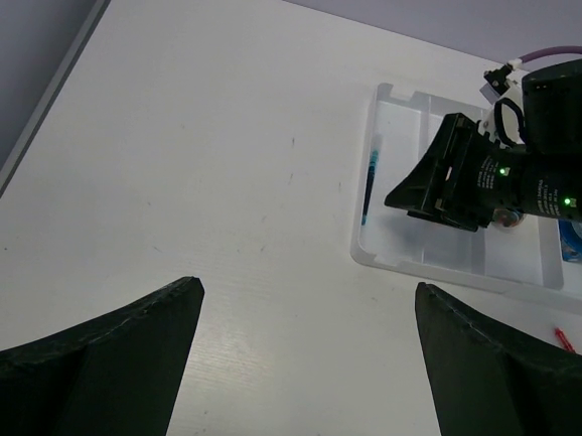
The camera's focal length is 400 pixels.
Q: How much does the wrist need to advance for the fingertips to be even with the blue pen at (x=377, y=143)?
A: 0.377m
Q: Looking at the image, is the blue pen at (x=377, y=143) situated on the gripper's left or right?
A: right
